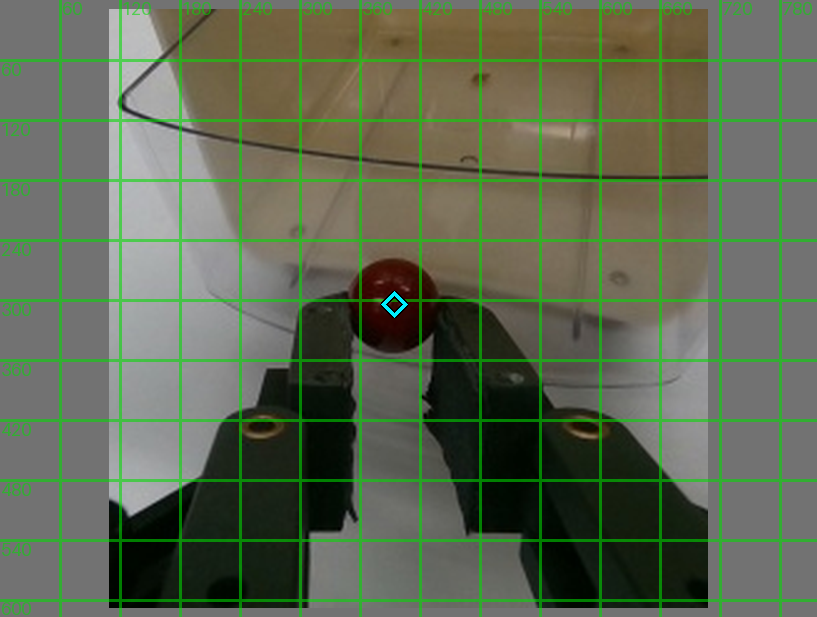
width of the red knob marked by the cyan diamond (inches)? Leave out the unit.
0.6
